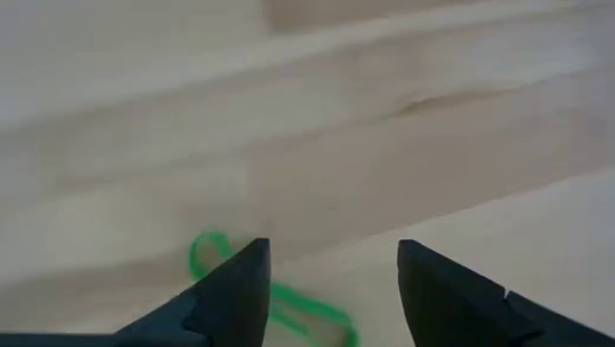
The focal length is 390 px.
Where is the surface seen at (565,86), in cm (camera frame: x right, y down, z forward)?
(12.5, -4.2, 19.4)

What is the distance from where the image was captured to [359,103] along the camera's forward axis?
171 millimetres

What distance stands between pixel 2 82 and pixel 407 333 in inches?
7.44

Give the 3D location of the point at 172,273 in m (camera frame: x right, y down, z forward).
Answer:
(-0.052, 0.038, 0.143)

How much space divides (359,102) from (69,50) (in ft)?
0.397

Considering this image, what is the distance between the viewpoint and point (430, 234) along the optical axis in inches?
6.56

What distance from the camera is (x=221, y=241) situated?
14.9cm

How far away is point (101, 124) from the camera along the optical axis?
0.484 feet

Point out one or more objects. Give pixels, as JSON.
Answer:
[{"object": "green band", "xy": [314, 316]}]

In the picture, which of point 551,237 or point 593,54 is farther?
point 593,54

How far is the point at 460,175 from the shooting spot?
17.4cm

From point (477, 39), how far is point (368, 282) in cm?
12.5

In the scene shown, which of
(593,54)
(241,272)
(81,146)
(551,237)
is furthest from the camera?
(593,54)

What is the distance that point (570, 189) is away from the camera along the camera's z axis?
7.25 inches

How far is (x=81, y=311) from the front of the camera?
0.440 feet

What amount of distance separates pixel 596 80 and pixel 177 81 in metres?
0.200

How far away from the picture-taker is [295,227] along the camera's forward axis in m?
0.156

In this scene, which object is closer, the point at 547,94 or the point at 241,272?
the point at 241,272
